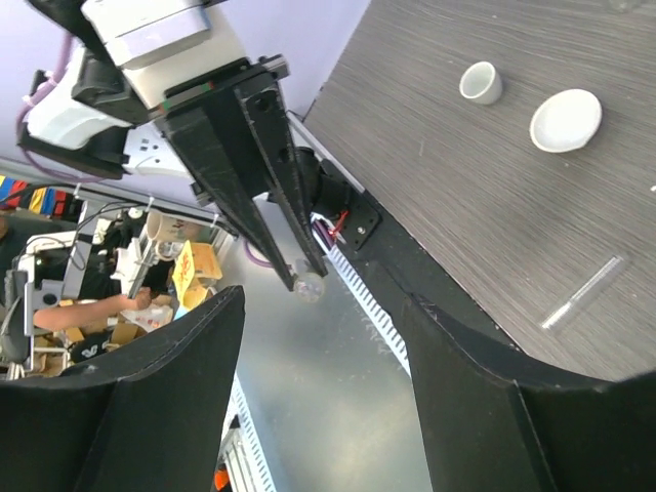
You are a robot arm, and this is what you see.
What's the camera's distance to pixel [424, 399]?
approximately 11.2 centimeters
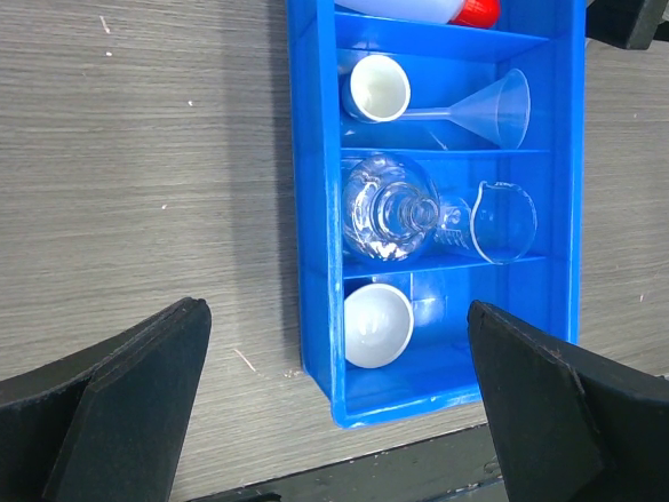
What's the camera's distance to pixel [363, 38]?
approximately 31.5 centimeters
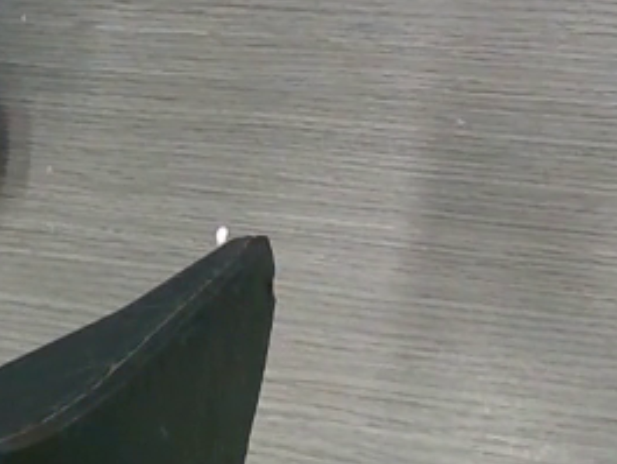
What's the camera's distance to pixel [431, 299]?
approximately 27.2 centimeters
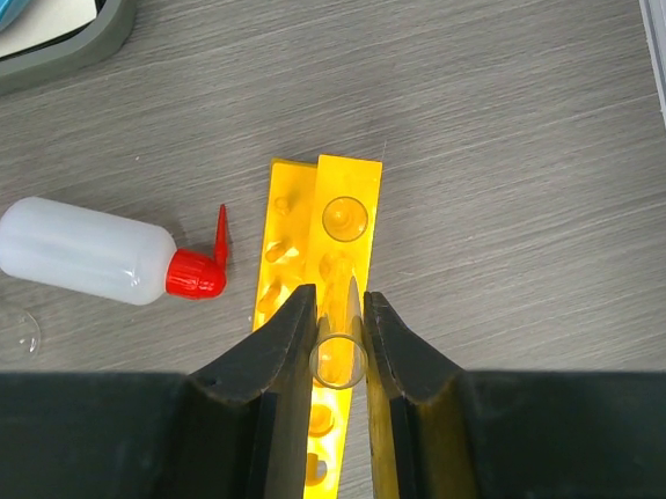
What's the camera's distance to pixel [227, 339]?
approximately 36.6 centimeters
